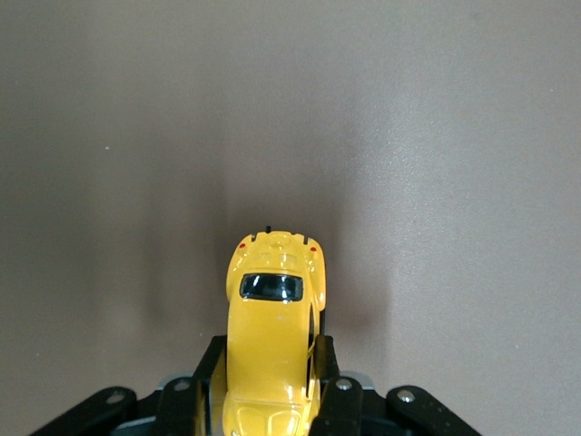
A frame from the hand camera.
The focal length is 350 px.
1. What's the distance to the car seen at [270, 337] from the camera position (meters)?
0.143
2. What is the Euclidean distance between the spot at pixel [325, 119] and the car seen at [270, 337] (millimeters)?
101
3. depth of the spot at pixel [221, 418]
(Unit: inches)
5.5
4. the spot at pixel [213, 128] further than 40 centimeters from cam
No
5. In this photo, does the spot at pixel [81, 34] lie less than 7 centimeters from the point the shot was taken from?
No
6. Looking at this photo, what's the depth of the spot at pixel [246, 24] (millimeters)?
166
